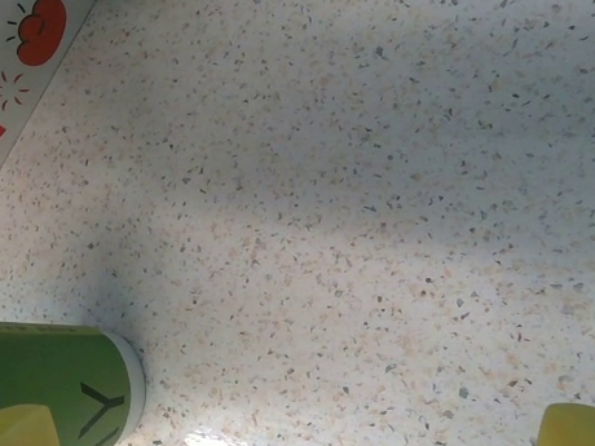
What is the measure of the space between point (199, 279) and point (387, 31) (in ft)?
0.464

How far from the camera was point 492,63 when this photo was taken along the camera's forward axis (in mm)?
201

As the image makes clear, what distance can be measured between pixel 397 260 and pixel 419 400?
55 mm

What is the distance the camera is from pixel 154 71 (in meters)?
0.273

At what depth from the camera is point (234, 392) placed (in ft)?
0.750

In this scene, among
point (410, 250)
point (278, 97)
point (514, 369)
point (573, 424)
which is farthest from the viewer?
point (278, 97)

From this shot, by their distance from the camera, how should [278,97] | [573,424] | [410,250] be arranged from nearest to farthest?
[573,424] < [410,250] < [278,97]

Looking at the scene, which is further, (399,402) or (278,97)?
(278,97)

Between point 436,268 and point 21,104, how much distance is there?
0.849 feet

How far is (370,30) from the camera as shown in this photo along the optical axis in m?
0.224

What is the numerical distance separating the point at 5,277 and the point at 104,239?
82 mm

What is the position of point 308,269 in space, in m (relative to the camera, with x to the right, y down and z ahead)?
(0.005, 0.020, 0.222)

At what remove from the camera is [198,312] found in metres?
0.242

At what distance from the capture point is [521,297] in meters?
0.185

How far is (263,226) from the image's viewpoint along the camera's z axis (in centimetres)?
23.4

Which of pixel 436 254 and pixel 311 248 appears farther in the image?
pixel 311 248

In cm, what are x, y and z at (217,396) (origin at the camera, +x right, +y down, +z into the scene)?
(-3.7, 8.1, 23.2)

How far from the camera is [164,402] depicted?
244mm

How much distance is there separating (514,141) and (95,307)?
0.220 meters

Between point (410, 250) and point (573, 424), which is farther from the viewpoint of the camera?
point (410, 250)

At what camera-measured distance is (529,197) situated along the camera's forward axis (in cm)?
18.9

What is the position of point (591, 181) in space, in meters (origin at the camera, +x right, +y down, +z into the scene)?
(0.104, -0.015, 0.181)

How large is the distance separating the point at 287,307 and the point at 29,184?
7.41 inches
